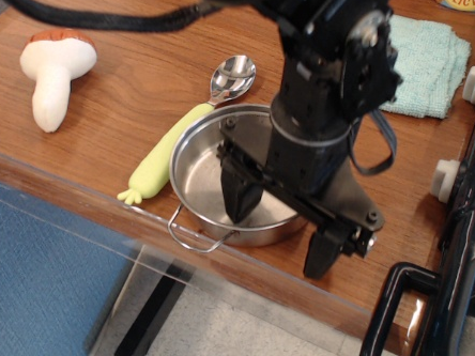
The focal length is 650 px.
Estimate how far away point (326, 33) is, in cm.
24.0
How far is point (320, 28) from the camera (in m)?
0.23
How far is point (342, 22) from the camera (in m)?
0.24
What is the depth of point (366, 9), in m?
0.24
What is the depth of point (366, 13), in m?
0.25
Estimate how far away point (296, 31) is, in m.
0.23
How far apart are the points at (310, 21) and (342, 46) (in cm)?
2.9
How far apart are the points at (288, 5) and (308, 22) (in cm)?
1.0
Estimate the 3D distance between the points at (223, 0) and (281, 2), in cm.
3.1
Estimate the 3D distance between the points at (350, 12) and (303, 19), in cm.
2.1
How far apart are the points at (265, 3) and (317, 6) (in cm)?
2.1
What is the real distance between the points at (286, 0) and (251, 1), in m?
0.01
